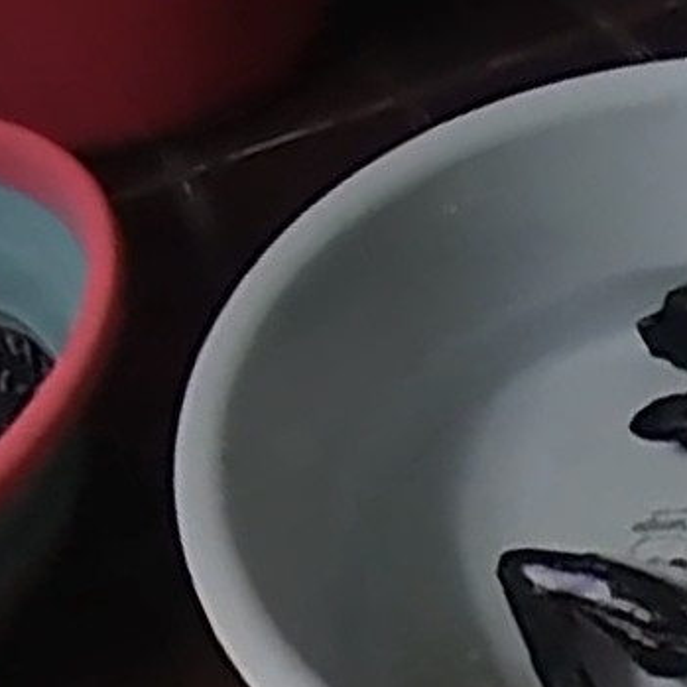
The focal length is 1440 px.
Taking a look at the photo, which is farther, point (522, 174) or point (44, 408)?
point (522, 174)

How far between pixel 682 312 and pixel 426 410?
0.13 meters

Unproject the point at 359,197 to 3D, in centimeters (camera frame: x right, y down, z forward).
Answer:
(0.7, -6.3, 61.9)

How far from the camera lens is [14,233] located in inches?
29.49

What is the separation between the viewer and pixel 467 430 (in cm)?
66.6

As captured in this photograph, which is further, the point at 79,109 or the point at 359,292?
the point at 79,109

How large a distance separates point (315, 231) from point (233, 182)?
33.7 centimetres

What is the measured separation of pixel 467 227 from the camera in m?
0.64

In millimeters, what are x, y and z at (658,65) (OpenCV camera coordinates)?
(142, -125, 637)

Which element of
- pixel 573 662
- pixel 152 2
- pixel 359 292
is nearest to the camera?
pixel 573 662

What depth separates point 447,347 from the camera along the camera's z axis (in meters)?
0.65

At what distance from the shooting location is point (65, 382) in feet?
1.89

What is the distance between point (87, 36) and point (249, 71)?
20.6 cm

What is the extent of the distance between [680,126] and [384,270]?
0.15m

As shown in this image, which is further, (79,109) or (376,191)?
(79,109)

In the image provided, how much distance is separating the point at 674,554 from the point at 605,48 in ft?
1.54

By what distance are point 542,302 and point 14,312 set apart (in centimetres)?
28.4

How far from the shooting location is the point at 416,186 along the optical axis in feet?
2.06

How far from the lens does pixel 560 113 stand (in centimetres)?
64.3

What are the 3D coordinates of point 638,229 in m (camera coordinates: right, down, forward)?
(0.138, -0.053, 0.665)

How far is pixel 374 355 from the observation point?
2.086 ft

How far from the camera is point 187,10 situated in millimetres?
1218

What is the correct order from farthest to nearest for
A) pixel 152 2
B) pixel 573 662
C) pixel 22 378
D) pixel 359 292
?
pixel 152 2
pixel 22 378
pixel 359 292
pixel 573 662
